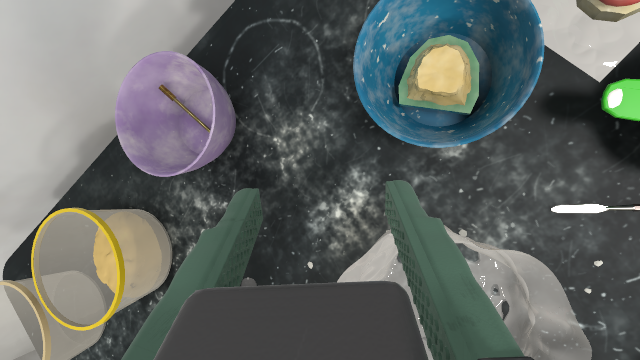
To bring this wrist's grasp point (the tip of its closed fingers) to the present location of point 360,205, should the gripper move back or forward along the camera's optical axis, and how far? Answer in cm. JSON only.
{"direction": "forward", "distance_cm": 18.3}

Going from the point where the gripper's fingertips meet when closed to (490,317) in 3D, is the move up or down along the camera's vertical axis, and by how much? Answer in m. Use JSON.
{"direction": "down", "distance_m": 0.022}

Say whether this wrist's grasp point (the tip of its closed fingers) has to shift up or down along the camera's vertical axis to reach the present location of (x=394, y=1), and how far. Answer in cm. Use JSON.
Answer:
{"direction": "up", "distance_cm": 14.6}

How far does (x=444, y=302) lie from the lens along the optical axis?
89 millimetres

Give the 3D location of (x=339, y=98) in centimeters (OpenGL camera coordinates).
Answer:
(2.0, 8.2, -35.4)

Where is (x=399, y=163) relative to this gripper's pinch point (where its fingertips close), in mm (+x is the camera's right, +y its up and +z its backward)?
(75, 26, -169)

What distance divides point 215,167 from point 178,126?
0.219ft

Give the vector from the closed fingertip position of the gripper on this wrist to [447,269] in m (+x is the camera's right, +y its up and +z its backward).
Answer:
(0.035, -0.016, 0.069)

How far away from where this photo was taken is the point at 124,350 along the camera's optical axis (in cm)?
46.1

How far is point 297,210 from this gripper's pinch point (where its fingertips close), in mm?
208

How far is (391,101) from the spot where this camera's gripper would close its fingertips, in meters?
0.186

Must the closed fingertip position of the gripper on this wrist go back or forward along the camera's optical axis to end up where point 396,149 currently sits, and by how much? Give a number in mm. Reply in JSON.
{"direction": "forward", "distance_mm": 169}

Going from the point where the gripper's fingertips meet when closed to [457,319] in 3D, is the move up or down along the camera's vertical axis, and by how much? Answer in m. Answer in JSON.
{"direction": "down", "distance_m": 0.023}

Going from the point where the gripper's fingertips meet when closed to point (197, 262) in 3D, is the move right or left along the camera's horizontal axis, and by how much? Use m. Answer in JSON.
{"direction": "left", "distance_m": 0.040}

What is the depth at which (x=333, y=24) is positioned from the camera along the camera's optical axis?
35.3 centimetres

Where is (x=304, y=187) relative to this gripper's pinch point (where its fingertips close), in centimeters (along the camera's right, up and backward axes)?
(-1.8, 0.2, -20.2)

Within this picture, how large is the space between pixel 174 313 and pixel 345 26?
0.325 m

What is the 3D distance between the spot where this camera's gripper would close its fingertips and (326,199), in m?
0.195

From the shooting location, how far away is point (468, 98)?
11.35 inches

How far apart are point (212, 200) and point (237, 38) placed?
184 millimetres
